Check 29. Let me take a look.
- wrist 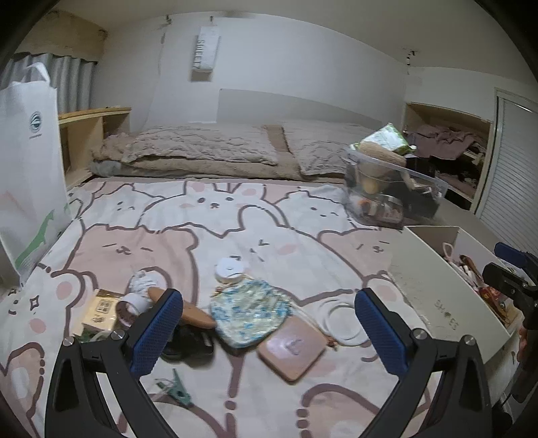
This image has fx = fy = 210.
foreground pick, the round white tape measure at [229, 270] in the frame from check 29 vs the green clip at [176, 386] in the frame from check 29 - the green clip
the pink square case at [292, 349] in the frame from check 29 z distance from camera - 8.7 inches
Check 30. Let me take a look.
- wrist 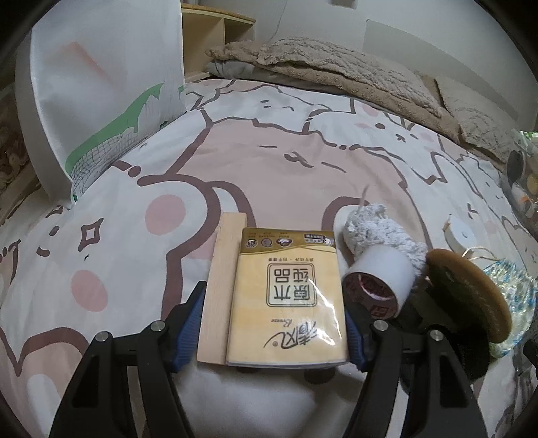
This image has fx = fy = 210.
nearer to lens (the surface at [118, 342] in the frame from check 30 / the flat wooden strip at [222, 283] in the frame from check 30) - the surface at [118, 342] in the frame from check 30
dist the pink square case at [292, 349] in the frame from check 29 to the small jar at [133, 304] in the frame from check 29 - 8.2 inches
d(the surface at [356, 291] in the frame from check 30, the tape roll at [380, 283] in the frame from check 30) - 0.7 inches
